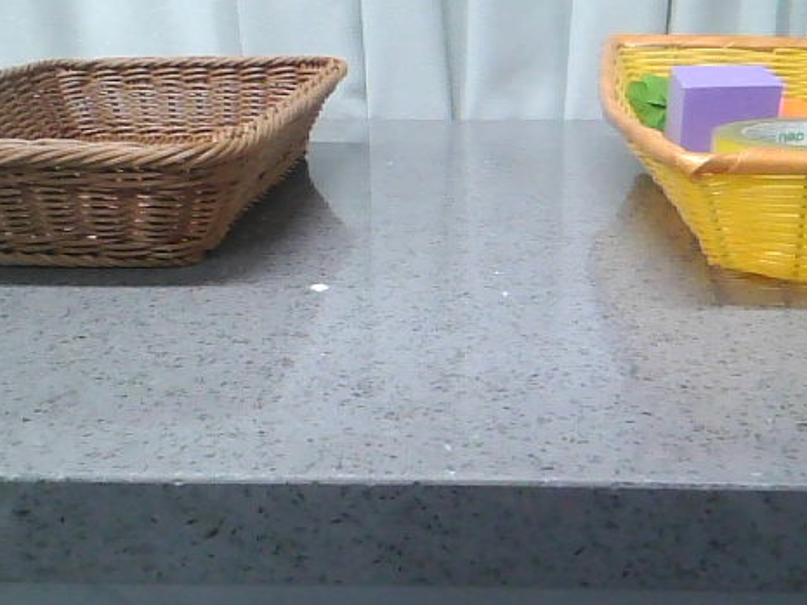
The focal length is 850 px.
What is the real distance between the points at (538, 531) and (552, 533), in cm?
0.4
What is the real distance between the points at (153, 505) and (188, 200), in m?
0.175
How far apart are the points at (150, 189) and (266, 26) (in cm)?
49.1
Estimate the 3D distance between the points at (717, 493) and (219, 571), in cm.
15.3
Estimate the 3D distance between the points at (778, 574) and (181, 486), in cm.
18.2
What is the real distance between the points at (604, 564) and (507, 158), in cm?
64.9
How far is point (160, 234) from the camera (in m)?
0.399
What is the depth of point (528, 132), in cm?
84.4
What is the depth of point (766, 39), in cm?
81.8
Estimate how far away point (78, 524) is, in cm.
25.9
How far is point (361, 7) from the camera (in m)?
0.806
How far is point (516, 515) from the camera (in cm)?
25.4
